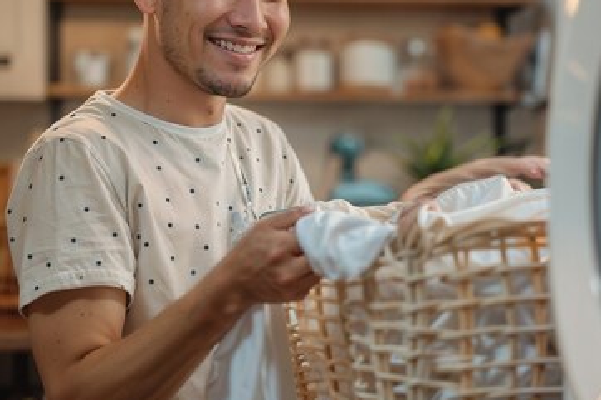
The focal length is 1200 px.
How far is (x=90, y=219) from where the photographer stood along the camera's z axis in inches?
52.4

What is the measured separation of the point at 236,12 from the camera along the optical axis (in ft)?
4.71

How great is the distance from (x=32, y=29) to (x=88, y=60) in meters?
0.19

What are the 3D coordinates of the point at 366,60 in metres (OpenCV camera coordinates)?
(0.18, -0.38, 3.27)

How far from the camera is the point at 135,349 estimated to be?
47.4 inches

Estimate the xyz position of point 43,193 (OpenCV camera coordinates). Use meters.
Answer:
(-0.29, -0.01, 1.35)

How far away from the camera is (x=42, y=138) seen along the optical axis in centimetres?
138

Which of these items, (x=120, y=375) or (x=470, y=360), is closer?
(x=470, y=360)

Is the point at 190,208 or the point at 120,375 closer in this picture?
the point at 120,375

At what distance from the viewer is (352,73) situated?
3275 millimetres

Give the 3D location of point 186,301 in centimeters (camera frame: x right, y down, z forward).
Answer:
(-11, 10, 116)

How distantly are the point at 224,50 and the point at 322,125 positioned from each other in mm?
2081

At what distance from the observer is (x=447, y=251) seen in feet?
3.04

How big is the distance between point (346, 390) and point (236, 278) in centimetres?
14

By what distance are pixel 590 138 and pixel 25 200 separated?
0.71m

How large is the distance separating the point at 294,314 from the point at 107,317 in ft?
0.73

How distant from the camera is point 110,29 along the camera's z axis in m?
3.48

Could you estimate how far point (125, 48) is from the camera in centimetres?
339

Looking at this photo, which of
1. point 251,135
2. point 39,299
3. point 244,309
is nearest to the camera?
point 244,309

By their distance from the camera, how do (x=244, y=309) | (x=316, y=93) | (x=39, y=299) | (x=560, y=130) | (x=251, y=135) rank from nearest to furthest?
(x=560, y=130) < (x=244, y=309) < (x=39, y=299) < (x=251, y=135) < (x=316, y=93)

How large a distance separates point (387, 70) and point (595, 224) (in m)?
2.42

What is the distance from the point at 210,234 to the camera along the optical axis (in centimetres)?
146

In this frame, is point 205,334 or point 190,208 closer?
point 205,334
